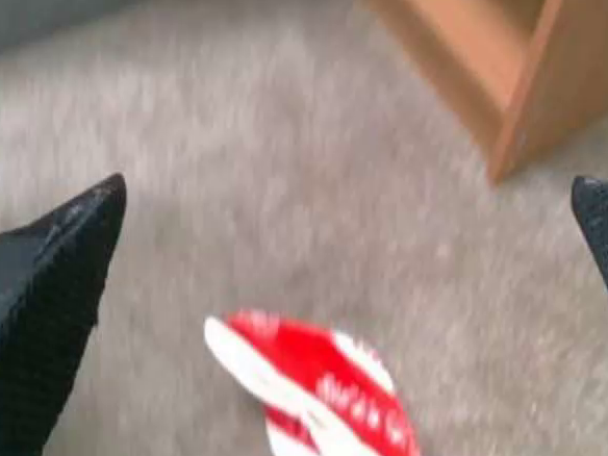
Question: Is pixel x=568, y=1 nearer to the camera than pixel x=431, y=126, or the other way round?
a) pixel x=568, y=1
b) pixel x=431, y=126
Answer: a

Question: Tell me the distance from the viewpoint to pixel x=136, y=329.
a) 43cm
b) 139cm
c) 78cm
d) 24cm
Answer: a

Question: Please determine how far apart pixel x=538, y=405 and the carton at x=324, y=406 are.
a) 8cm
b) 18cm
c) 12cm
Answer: b

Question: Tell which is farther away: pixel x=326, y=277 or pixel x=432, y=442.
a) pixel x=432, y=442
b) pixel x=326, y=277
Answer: b

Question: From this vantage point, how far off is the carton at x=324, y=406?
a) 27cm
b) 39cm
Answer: b

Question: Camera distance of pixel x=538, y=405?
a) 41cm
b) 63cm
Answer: a

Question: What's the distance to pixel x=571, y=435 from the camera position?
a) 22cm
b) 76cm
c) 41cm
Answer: c

